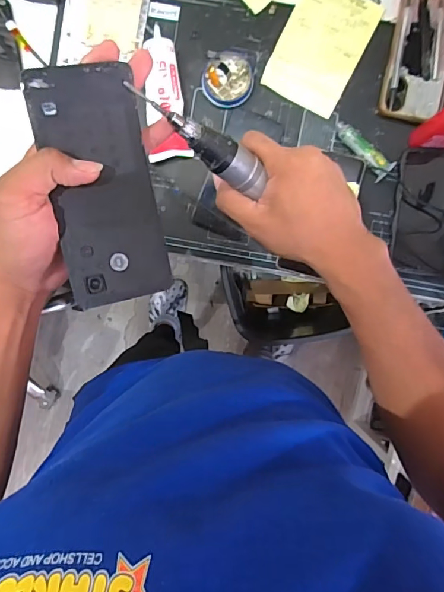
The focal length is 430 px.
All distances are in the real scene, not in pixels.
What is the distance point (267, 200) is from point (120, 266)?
0.132 meters

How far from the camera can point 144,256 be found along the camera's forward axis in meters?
0.317

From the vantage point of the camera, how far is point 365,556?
0.563 ft

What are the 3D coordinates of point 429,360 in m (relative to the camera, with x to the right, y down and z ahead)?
(0.163, 0.051, 0.346)

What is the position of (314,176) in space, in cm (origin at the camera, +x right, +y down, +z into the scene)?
(7.3, -9.4, 34.3)

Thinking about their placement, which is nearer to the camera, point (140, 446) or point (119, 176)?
point (140, 446)

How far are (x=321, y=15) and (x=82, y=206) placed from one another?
0.441m

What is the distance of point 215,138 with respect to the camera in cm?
32.9

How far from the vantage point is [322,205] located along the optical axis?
34.2cm

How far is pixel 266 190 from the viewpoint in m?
0.354

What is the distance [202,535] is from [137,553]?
0.028 m

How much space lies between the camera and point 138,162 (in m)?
0.309

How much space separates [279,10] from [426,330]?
17.47 inches

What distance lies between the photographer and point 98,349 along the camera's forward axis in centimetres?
135.6

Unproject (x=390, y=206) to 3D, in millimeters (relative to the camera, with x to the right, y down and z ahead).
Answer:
(219, -117, 572)

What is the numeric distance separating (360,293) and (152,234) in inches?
6.66

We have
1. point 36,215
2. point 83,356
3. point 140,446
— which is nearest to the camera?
point 140,446

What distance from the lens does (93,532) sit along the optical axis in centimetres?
16.9

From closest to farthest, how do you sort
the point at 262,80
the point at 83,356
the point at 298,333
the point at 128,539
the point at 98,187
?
the point at 128,539 < the point at 98,187 < the point at 262,80 < the point at 298,333 < the point at 83,356

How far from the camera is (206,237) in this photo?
1.880 feet

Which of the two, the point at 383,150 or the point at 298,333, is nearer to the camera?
the point at 383,150

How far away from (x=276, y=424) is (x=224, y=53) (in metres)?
0.470

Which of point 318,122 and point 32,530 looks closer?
point 32,530
